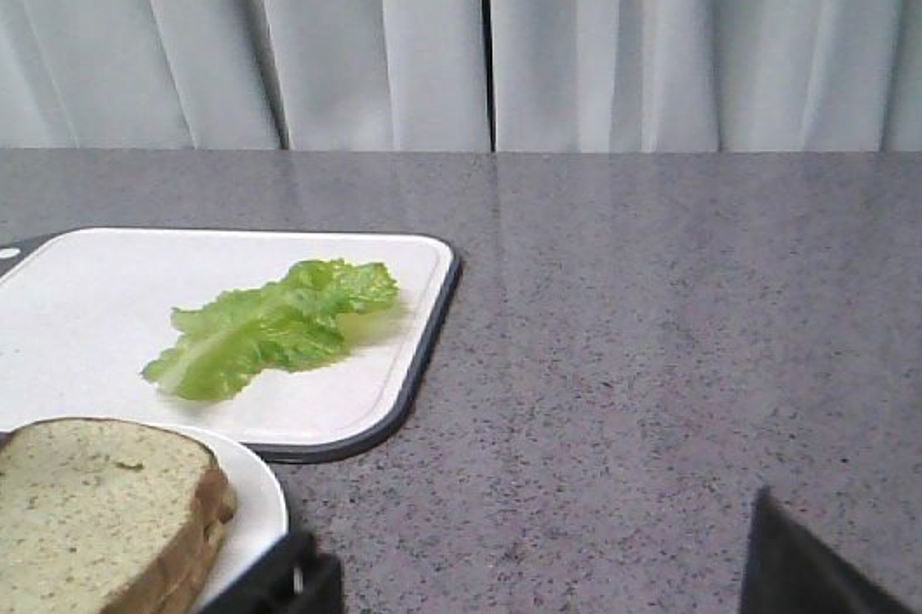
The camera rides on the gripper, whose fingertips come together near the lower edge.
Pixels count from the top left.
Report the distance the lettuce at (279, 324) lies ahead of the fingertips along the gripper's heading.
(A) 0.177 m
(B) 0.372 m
B
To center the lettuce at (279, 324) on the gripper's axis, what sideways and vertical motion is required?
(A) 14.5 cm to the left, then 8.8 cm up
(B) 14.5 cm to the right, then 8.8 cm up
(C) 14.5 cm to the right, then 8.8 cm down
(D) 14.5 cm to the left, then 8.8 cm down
D
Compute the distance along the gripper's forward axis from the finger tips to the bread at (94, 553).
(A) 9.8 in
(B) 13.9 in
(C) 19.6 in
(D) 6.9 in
D
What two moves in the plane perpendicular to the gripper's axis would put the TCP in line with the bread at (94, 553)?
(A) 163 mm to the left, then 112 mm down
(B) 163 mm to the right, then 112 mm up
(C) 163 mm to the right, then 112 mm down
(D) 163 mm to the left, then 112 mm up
A
